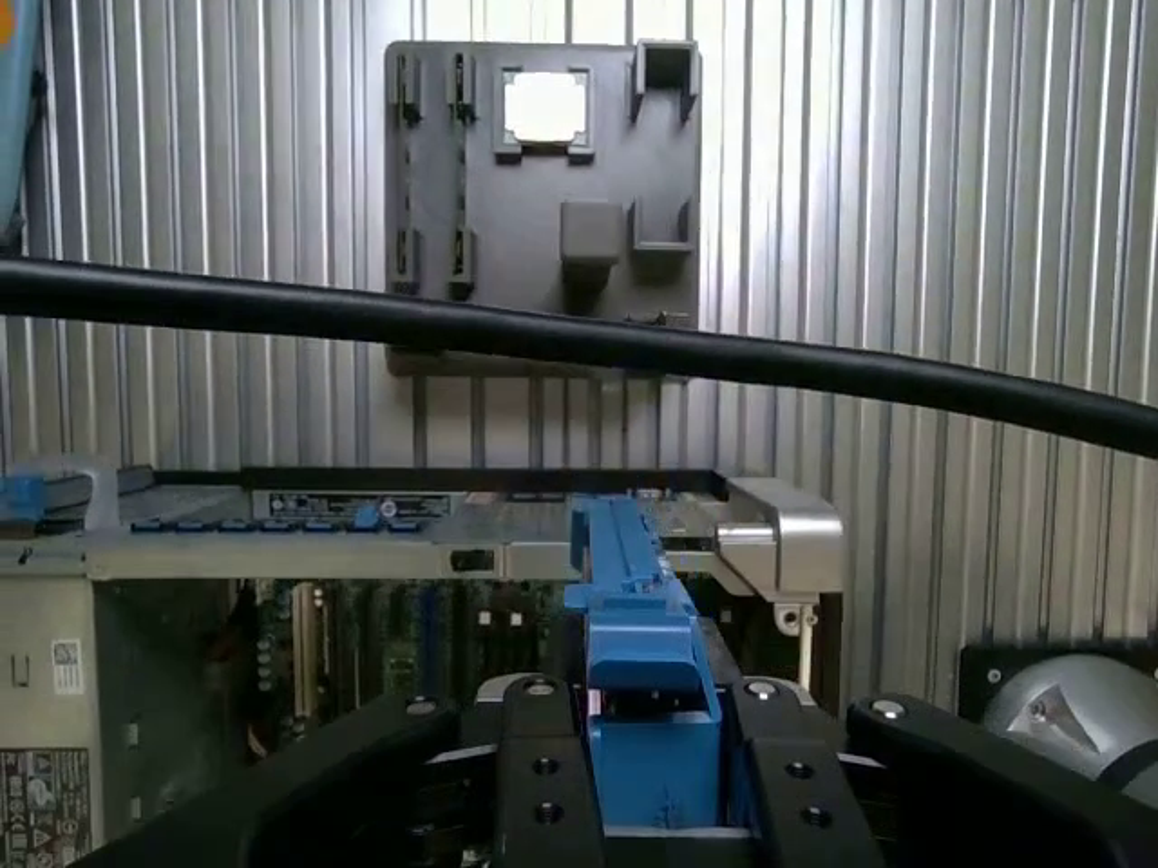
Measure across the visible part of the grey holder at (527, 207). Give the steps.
Physical size ~ 20.3 cm
Edges: (386, 183), (699, 183)
Size in pixels = 699 - 386 = 313 px
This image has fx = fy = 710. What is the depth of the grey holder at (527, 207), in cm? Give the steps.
Distance from the camera = focal length * physical size / size in pixels = 710 * 20.3 / 313 = 46.0 cm
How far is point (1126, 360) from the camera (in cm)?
48.7
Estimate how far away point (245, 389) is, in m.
0.48
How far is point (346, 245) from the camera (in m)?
0.47
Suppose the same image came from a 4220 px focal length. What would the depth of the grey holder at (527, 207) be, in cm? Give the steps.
Distance from the camera = focal length * physical size / size in pixels = 4220 * 20.3 / 313 = 273.7 cm
